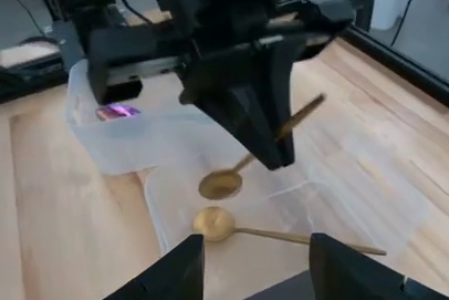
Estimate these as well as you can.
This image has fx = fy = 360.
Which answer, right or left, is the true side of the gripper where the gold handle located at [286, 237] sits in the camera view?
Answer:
right
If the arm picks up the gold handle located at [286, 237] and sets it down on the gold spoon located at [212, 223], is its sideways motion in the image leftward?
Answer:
yes
